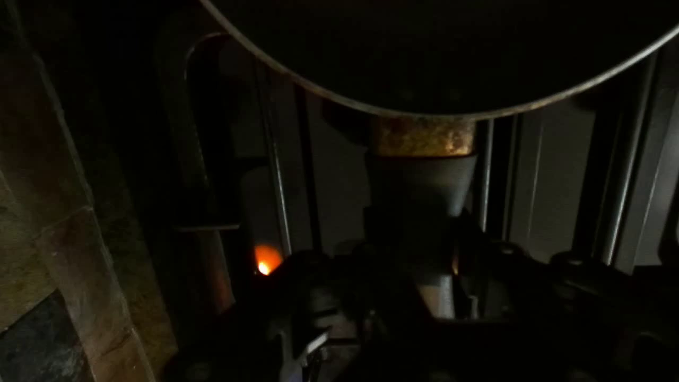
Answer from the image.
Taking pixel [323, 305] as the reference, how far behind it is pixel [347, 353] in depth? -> Approx. 6.0 in.
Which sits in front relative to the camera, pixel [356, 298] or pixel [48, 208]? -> Pixel [356, 298].
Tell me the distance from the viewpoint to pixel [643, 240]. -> Approx. 9.3 in.
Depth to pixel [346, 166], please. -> Approx. 9.1 in.
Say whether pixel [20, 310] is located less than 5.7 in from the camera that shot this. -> No.
